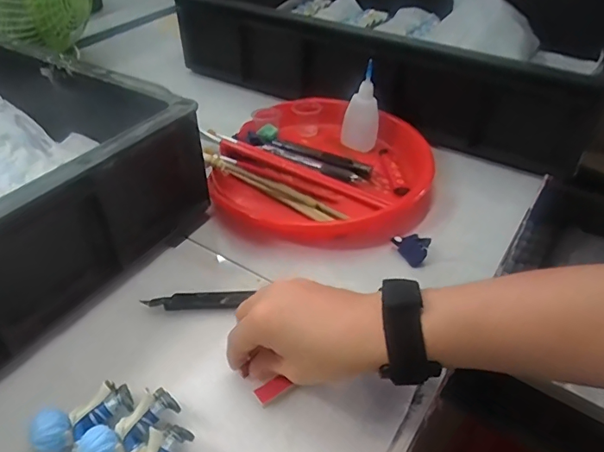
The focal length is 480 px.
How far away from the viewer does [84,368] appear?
36.6 cm

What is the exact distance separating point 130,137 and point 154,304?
13.7 centimetres

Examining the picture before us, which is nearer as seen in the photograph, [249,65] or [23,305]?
[23,305]

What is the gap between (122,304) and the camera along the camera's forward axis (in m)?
0.406

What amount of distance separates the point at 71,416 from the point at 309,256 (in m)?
0.232

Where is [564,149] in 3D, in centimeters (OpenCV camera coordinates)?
(31.7, -9.2, 58.2)

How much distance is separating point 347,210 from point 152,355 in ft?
0.809

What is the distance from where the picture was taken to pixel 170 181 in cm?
45.3

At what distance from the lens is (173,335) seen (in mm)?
381

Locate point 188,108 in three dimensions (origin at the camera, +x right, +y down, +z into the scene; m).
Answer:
(-0.098, -0.101, 0.417)

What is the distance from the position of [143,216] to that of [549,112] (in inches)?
17.09

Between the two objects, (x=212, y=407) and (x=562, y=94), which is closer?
(x=212, y=407)

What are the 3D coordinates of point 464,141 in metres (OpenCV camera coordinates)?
(0.199, -0.103, 0.590)

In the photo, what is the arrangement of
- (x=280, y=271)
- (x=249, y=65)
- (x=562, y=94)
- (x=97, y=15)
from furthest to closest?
(x=97, y=15), (x=249, y=65), (x=562, y=94), (x=280, y=271)

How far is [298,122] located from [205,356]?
13.60 inches

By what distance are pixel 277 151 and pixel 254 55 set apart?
20.1 centimetres

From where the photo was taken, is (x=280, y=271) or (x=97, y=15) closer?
(x=280, y=271)

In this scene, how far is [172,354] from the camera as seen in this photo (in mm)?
370

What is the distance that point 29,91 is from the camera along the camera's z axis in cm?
56.4

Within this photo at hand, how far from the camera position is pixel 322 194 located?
525 millimetres

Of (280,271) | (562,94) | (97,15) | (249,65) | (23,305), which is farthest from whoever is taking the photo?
(97,15)

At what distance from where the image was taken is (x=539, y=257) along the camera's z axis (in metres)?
0.747

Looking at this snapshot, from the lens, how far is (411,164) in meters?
0.548
